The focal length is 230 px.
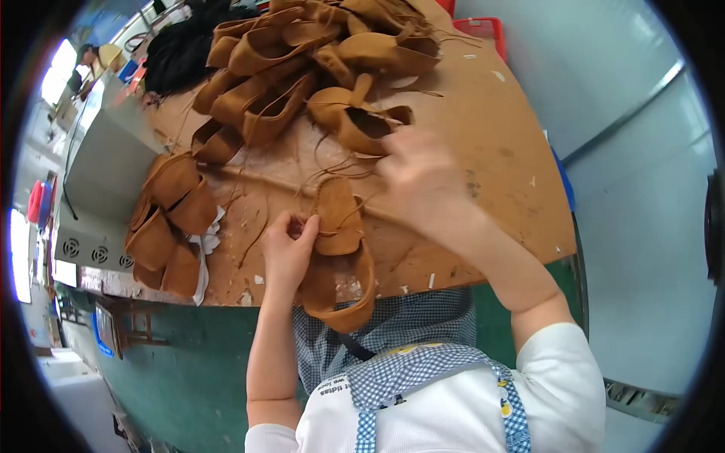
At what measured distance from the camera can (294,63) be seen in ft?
1.223

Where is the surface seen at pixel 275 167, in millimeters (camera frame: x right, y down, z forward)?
(-173, -113, 399)

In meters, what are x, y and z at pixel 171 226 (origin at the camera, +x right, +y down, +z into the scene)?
(-0.342, -0.002, 0.297)

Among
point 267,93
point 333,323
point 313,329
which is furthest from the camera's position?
point 313,329

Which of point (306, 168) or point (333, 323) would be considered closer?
point (333, 323)

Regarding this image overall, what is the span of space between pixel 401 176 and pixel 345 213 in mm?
123

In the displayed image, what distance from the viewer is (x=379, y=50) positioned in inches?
13.84

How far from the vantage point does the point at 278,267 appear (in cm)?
29.1

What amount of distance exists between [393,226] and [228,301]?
32.8cm

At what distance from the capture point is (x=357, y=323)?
302mm

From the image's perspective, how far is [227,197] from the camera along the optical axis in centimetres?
39.2

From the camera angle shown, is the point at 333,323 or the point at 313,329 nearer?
the point at 333,323

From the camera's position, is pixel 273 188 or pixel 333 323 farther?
pixel 273 188

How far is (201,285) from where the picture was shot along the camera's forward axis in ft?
1.136

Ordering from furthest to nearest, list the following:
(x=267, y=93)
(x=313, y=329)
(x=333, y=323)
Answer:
(x=313, y=329) > (x=267, y=93) > (x=333, y=323)

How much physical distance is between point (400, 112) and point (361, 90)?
91 millimetres

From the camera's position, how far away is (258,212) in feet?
1.275

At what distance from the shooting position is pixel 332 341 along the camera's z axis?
1.455 ft

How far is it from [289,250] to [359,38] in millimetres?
415

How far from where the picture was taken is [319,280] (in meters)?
0.344

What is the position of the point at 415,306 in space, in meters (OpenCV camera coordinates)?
(0.096, 0.160, 0.443)

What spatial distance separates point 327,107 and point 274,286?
0.305 m

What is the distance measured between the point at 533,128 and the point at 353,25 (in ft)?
1.578
